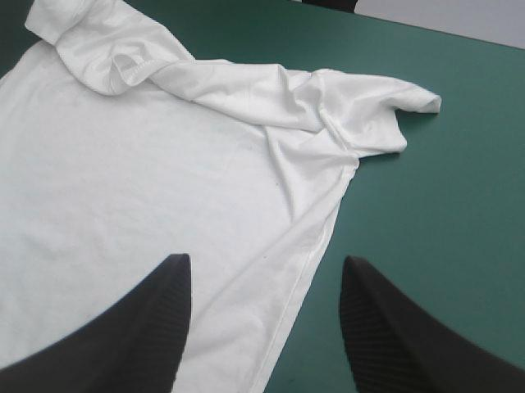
> Is the T-shirt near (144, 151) to the gripper's left or to its right?
The T-shirt? left.
> What's the along-axis gap between the gripper tips and the T-shirt?
40.1 cm.
